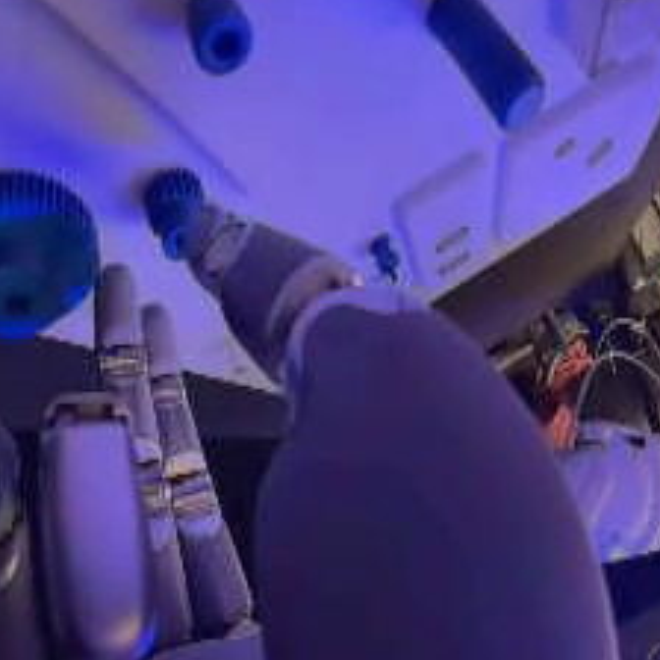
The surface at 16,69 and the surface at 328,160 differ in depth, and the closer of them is the surface at 16,69.
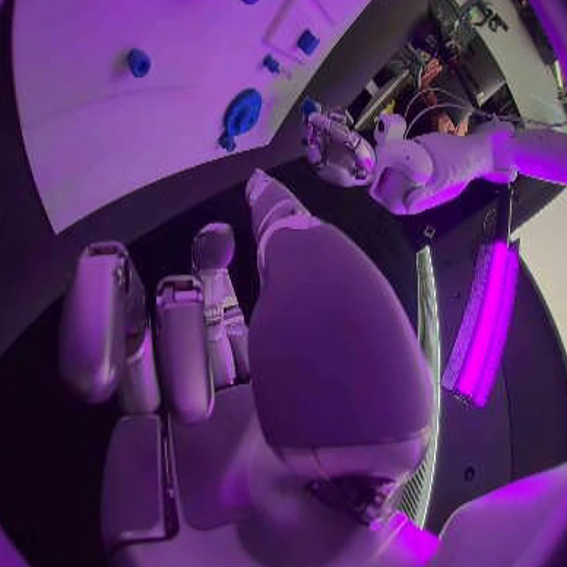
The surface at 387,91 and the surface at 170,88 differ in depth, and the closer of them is the surface at 170,88.
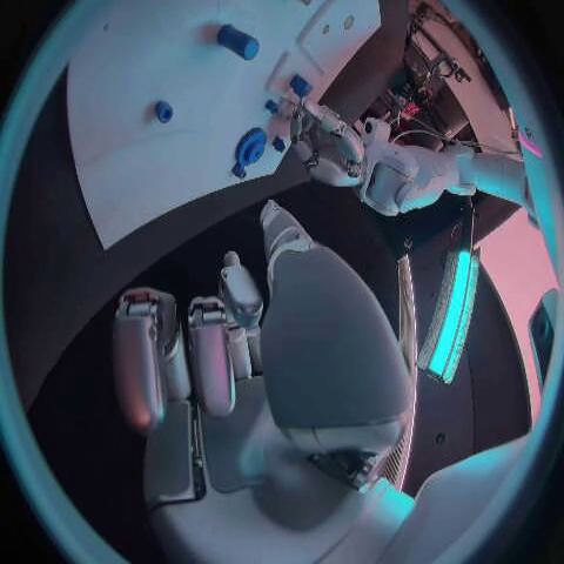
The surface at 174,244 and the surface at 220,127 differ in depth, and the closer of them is the surface at 220,127.
